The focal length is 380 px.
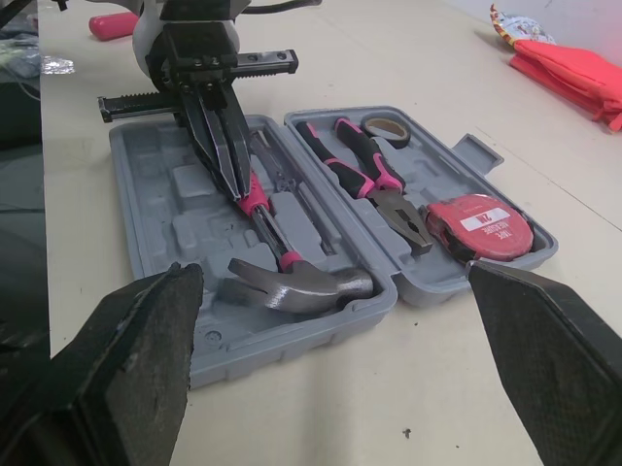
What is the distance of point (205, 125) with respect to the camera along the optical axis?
0.227 metres

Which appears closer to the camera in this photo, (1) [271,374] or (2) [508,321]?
(2) [508,321]

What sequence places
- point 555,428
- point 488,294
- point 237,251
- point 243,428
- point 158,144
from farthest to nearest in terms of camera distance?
1. point 158,144
2. point 237,251
3. point 243,428
4. point 488,294
5. point 555,428

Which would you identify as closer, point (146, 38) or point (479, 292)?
point (479, 292)

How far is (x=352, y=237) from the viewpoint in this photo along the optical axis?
22.0cm

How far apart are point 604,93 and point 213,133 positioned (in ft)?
1.646

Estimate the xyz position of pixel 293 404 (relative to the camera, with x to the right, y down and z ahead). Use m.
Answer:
(-0.009, 0.076, 0.165)

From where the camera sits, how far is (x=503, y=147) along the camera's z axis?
383 millimetres

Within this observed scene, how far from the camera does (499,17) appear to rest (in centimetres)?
67.0

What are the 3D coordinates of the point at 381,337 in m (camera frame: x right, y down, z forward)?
(0.035, 0.055, 0.197)

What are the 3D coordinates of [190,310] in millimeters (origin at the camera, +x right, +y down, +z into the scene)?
(-29, 19, 90)

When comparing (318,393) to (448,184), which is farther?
(448,184)

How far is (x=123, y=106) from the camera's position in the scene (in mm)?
230

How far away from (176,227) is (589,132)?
481 millimetres

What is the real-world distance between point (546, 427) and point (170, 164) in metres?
0.256

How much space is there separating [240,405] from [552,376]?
0.129m

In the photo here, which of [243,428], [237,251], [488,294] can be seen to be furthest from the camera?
[237,251]

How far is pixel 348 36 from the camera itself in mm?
575

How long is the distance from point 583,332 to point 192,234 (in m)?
0.184

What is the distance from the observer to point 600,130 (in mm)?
457

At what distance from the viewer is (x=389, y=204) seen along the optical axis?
0.253 m

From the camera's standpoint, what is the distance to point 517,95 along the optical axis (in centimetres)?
50.1

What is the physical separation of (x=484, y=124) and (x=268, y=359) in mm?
367
